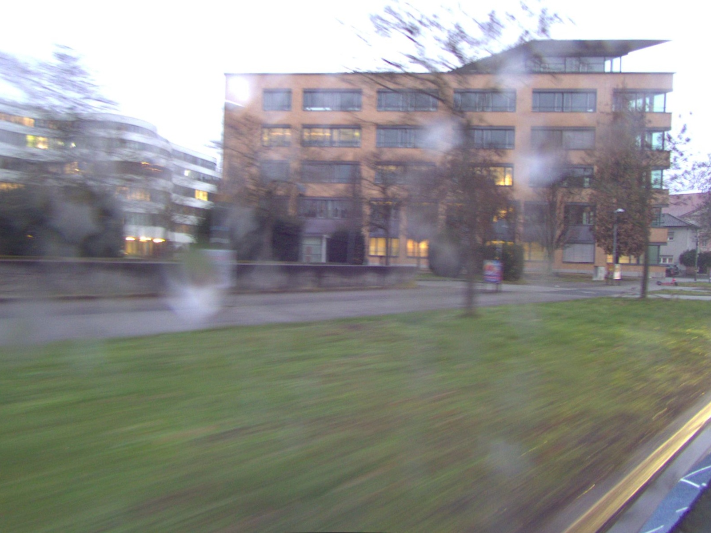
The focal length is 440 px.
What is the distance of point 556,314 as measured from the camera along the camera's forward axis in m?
10.6

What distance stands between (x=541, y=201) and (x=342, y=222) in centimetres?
2030

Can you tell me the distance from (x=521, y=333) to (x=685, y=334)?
3341 millimetres

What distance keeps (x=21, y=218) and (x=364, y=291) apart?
11801 mm

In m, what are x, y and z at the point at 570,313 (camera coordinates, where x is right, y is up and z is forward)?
(5.29, -1.11, 11.06)

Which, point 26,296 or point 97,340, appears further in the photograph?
point 26,296

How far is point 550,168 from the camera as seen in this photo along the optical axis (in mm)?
35416

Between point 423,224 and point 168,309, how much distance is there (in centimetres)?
2513

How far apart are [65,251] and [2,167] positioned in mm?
3691

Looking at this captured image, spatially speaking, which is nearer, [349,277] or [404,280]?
[349,277]

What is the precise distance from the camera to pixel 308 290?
14.2 meters

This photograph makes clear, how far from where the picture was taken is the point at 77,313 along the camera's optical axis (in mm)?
7795

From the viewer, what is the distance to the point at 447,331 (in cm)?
787

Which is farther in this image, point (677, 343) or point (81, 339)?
point (677, 343)

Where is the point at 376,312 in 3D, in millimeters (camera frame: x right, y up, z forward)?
(470, -1009, 10007)

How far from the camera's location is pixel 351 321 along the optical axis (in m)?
8.34

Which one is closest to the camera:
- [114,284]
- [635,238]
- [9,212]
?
[114,284]

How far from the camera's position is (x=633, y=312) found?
11537mm

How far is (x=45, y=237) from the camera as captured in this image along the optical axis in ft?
49.8

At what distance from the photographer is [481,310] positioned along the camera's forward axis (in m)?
10.4

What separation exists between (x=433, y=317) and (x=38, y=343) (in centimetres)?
668

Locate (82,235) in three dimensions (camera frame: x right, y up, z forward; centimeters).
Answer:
(-1010, 111, 1596)

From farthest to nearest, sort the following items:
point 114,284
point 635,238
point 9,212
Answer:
point 635,238
point 9,212
point 114,284
